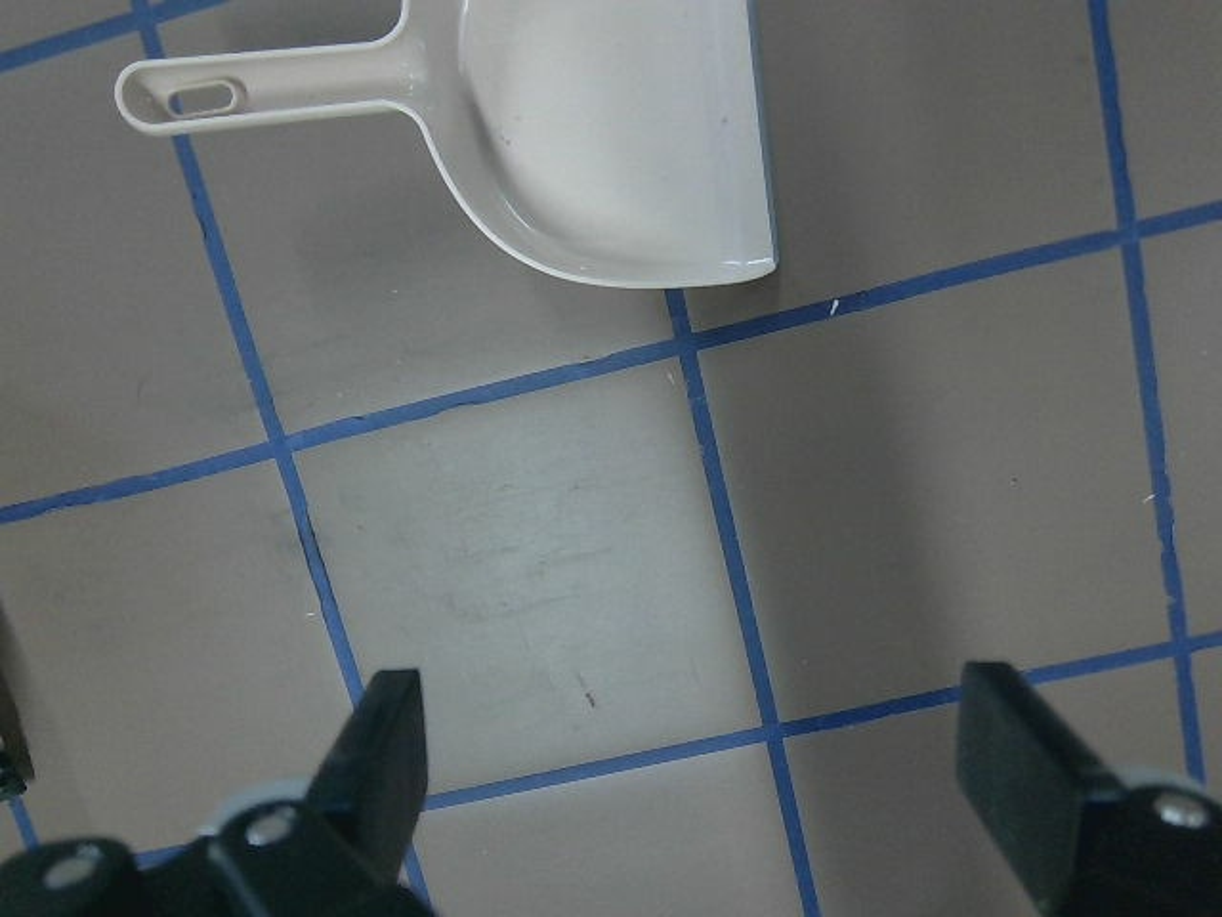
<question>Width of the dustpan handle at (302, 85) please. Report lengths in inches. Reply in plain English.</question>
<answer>Measured across, the dustpan handle at (302, 85) comes to 1.2 inches.</answer>
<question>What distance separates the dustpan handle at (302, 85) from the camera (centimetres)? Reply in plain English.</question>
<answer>Looking through the camera, the dustpan handle at (302, 85) is about 40.1 centimetres away.</answer>
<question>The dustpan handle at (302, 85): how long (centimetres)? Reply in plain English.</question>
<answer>The estimated length of the dustpan handle at (302, 85) is 13.1 centimetres.</answer>
